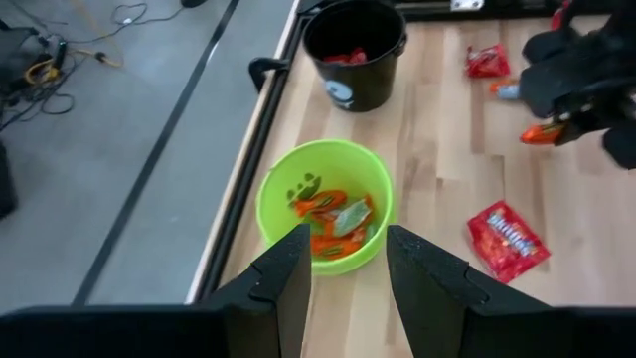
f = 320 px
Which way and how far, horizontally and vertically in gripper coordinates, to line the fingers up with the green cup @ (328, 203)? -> Move the gripper 0.1 centimeters left and 11.8 centimeters down.
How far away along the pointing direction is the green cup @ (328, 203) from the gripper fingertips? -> 29.8 centimeters more.
